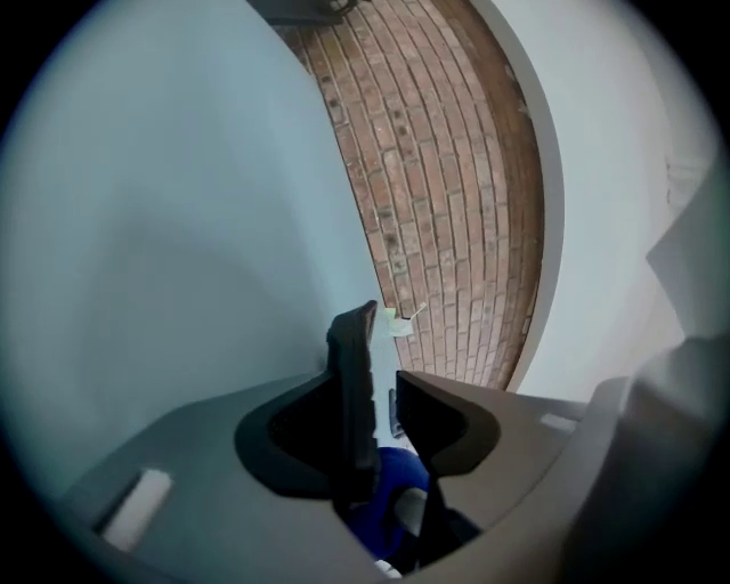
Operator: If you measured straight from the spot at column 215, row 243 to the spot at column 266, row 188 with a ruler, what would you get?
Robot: 0.085 metres
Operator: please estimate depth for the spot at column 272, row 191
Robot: 0.147 metres
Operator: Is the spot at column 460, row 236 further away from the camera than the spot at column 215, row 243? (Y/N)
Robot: Y
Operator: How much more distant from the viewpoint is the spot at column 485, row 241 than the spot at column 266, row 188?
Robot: 0.402 metres
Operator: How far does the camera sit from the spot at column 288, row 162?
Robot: 0.178 metres
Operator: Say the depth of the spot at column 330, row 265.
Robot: 0.259 metres
